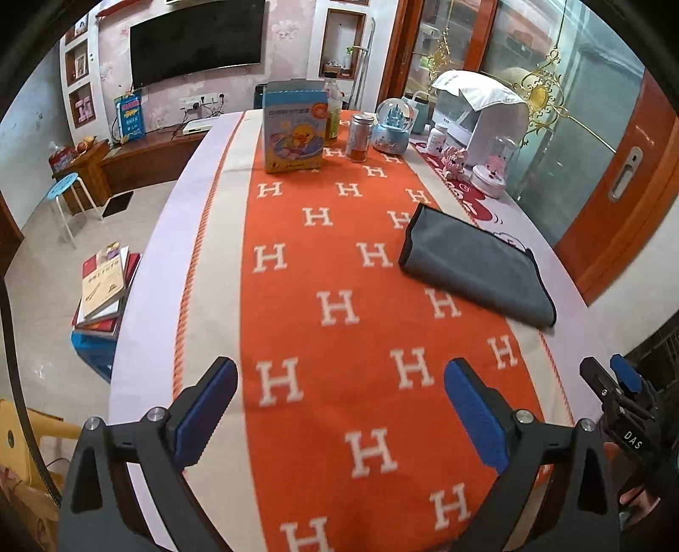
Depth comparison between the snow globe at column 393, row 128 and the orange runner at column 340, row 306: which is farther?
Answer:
the snow globe
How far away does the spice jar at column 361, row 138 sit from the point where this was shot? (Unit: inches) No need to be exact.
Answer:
20 inches
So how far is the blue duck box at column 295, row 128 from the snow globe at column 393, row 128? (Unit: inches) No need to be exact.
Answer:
11 inches
